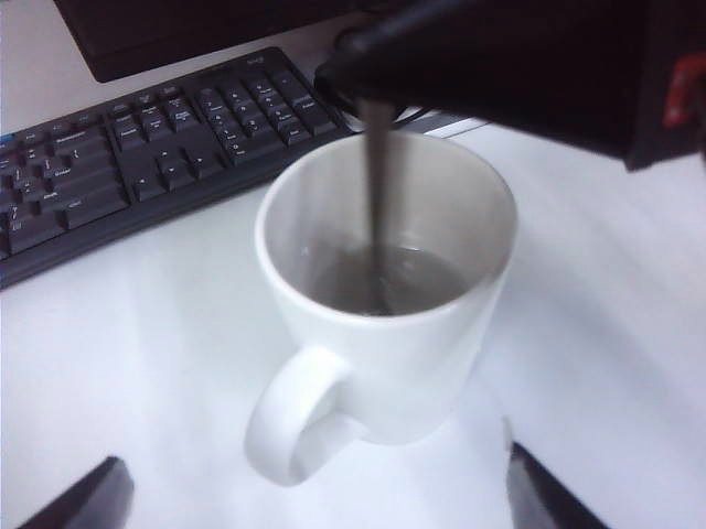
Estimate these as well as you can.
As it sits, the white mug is 12.3 cm tall.
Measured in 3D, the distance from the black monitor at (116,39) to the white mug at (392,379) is 25.3 cm.
